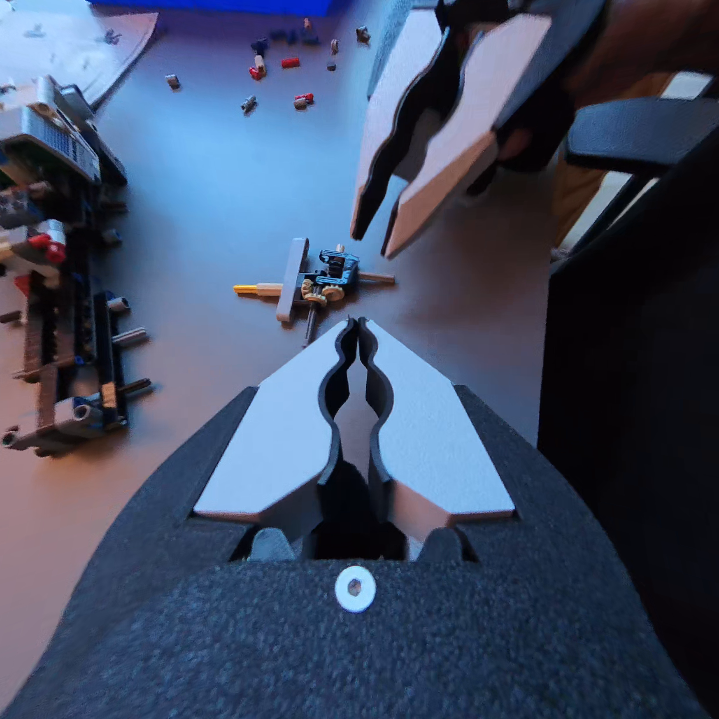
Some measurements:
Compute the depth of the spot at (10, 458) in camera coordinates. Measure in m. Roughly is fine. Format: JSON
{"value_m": 0.17}

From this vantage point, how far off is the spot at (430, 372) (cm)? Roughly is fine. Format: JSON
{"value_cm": 10}

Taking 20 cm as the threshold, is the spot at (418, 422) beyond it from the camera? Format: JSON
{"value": false}

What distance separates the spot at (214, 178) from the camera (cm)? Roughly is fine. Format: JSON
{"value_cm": 24}

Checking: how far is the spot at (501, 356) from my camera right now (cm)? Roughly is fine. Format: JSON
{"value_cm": 18}

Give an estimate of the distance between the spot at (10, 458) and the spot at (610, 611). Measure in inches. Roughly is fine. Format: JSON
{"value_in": 10}

